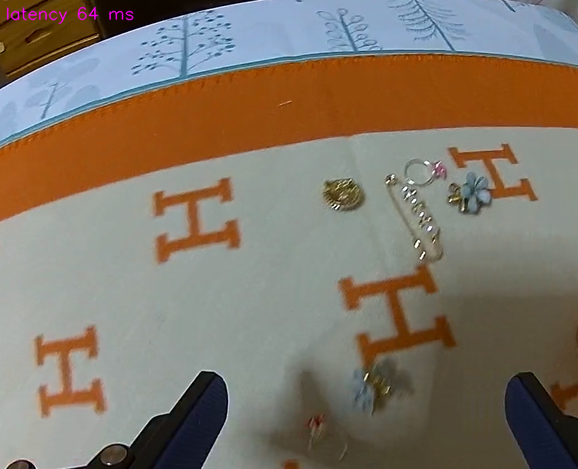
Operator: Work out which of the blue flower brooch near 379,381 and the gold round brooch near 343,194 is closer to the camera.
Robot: blue flower brooch
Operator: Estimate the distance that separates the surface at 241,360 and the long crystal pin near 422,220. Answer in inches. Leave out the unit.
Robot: 4.5
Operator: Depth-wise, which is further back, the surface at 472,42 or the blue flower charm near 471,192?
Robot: surface at 472,42
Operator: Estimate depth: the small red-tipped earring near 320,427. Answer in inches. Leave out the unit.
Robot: 5.8
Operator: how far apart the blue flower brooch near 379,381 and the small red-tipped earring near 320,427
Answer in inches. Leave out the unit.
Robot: 1.3
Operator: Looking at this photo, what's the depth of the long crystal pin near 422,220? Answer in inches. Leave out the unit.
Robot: 7.5
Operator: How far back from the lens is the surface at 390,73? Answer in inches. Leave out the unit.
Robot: 9.6
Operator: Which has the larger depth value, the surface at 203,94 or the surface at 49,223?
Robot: surface at 203,94
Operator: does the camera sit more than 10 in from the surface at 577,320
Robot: No.
